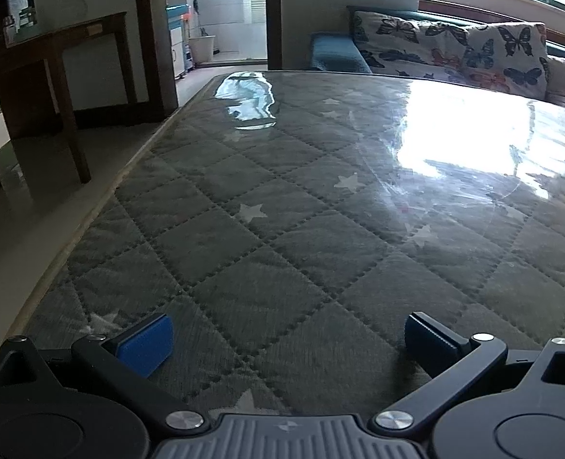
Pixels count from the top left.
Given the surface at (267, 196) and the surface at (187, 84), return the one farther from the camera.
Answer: surface at (187, 84)
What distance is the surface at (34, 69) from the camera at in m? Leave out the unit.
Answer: 1.84
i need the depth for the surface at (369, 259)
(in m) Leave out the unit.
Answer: 0.18
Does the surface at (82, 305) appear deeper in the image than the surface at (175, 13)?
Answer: No
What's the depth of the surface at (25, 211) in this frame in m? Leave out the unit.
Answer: 1.38
